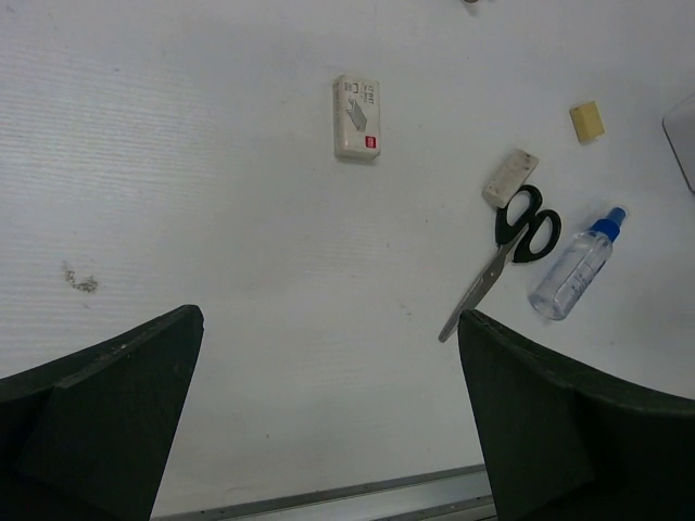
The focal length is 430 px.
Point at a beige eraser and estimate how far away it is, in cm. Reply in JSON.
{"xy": [588, 122], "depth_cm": 38.7}
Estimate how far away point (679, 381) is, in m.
0.438
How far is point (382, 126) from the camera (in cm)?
31.8
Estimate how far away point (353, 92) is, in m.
0.293
